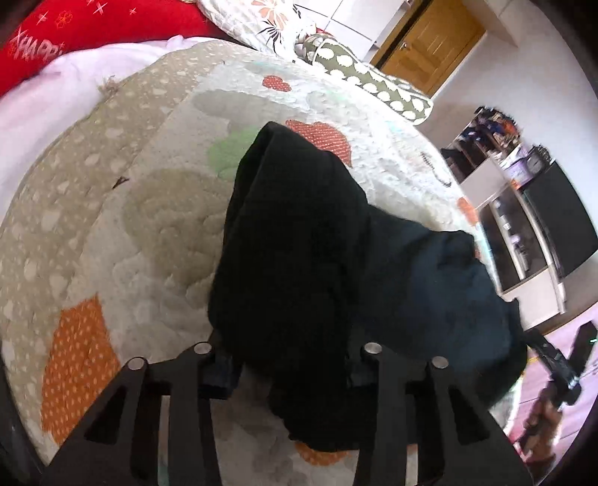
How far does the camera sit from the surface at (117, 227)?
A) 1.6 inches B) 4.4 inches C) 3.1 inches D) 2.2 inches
B) 4.4 inches
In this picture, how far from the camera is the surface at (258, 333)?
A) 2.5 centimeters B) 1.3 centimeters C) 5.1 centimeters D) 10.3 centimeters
D) 10.3 centimeters
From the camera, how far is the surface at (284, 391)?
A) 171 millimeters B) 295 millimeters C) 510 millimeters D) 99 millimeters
D) 99 millimeters
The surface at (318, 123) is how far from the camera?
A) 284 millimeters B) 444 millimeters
A) 284 millimeters
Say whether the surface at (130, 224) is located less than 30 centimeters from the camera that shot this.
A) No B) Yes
B) Yes
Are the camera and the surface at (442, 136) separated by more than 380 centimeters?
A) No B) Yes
A) No
